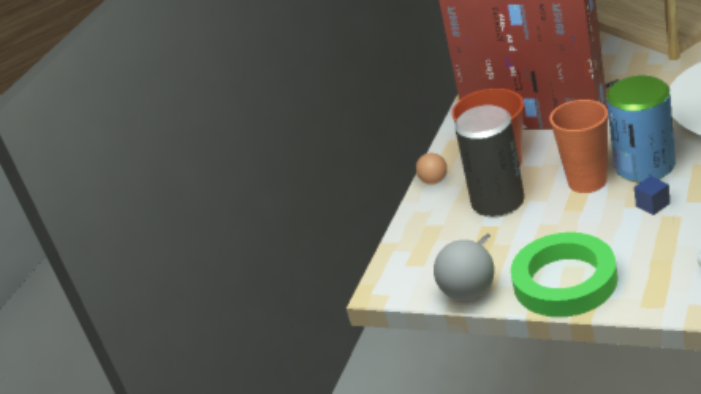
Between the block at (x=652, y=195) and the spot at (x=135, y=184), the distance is 0.7 meters.
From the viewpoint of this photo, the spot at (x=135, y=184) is 1.5 meters away.
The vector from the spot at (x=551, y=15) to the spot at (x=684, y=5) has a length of 0.4 meters.
